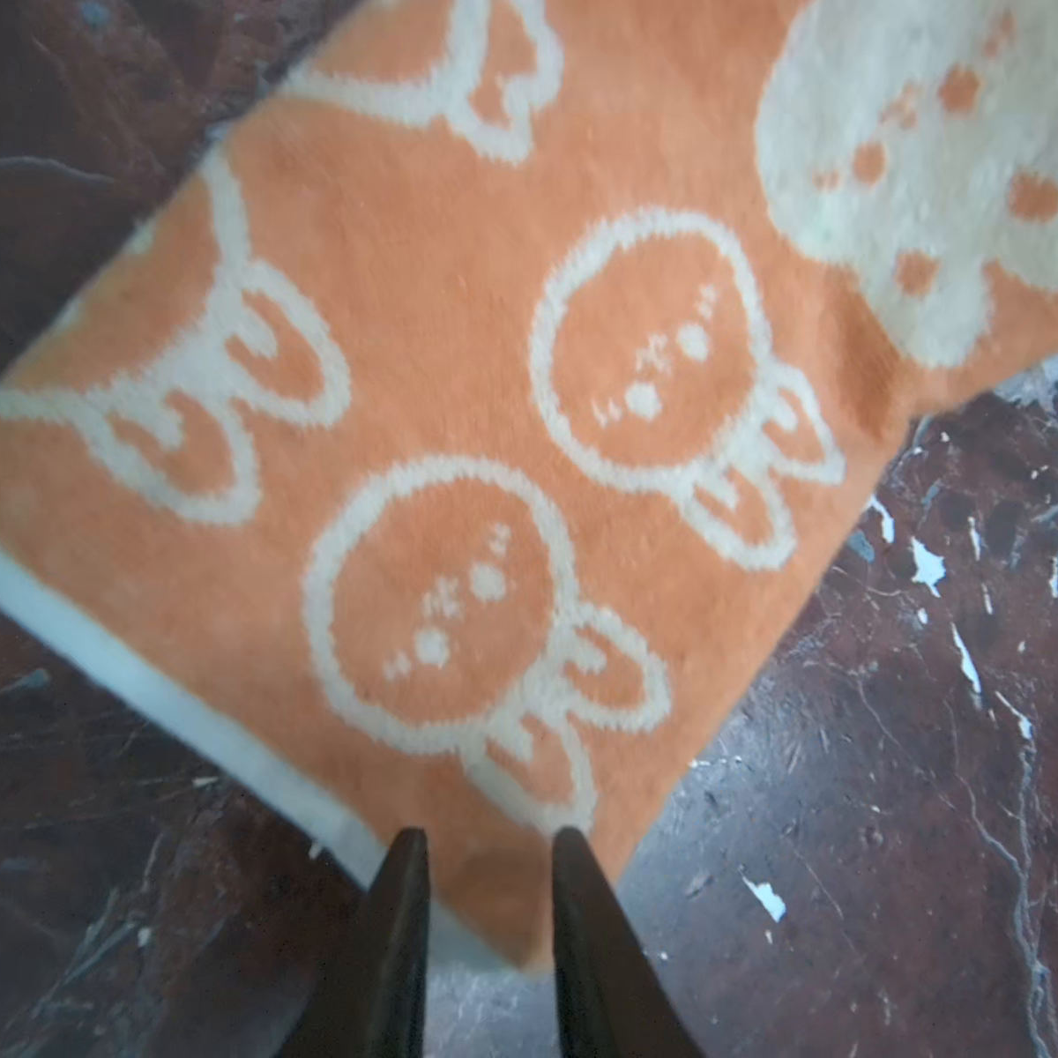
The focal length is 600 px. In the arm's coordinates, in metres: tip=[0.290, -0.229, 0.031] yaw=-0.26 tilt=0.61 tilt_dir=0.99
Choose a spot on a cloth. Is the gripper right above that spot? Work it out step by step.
Cloth: at (420, 472)
Spot straight below the gripper: (475, 847)
Gap right in the picture ~ -0.011 m
Gap up in the picture ~ 0.060 m
Picture right, in the arm's axes = (cos(yaw), sin(yaw)) = (cos(-0.26), sin(-0.26)) = (0.966, -0.257)
Picture up, in the arm's axes = (-sin(yaw), cos(yaw)) = (0.257, 0.966)
Move = gap right * picture right + gap up * picture up = -0.011 * (0.966, -0.257) + 0.060 * (0.257, 0.966) = (0.005, 0.061) m
Target = tip + move = (0.290, -0.229) + (0.005, 0.061) = (0.295, -0.168) m
Distance to move = sqrt(0.005**2 + 0.061**2) = 0.061 m
Lined up (within 0.02 m)? 0.061 >= 0.02, so no
